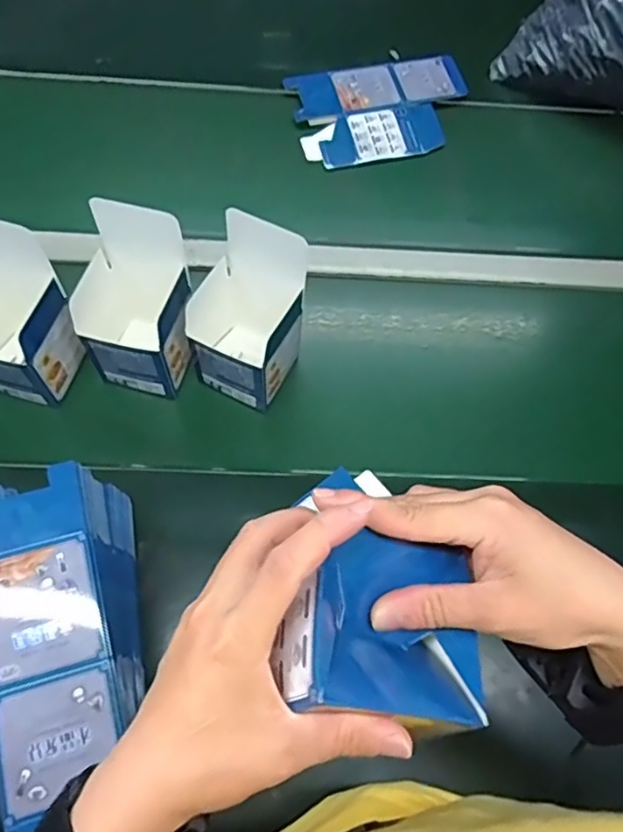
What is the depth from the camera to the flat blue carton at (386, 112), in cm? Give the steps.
Opposite edges: (294, 118), (467, 92)
True size across the view ~ 23.6 cm
Apparent size = sqrt((467 - 294)**2 + (118 - 92)**2) = 175 px
Focal length ~ 610 px
Depth = focal length * true size / apparent size = 610 * 23.6 / 175 = 82.3 cm
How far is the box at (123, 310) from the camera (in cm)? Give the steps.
Opposite edges: (132, 204), (132, 389)
True size across the view ~ 17.6 cm
Apparent size = 389 - 204 = 185 px
Depth = focal length * true size / apparent size = 610 * 17.6 / 185 = 58.0 cm
